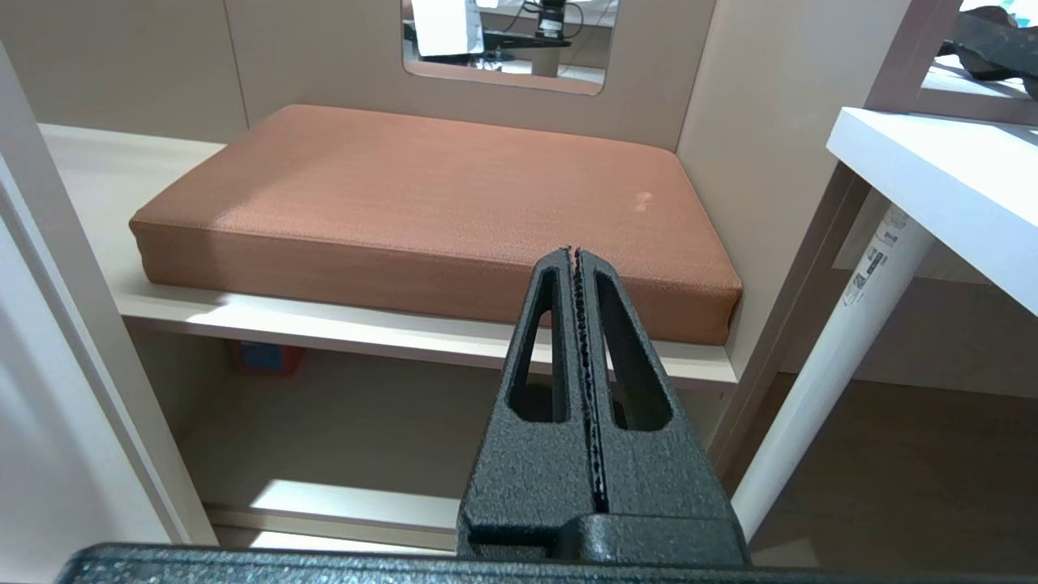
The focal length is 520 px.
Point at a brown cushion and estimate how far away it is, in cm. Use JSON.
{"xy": [376, 209], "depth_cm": 59.5}
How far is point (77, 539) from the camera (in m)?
0.605
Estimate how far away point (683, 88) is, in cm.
84.6
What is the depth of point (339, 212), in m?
0.581
